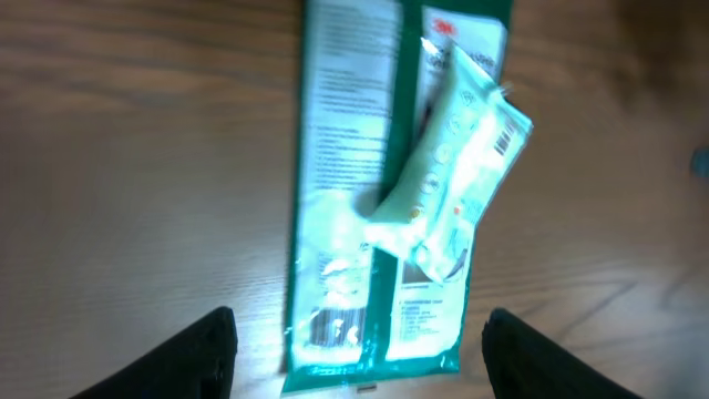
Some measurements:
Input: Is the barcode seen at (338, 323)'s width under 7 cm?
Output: Yep
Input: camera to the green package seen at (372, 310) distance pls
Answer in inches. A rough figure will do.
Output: Seen from the camera, the green package seen at (372, 310) lies at a depth of 10 in.
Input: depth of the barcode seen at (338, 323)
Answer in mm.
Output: The distance between the lens and the barcode seen at (338, 323) is 244 mm.
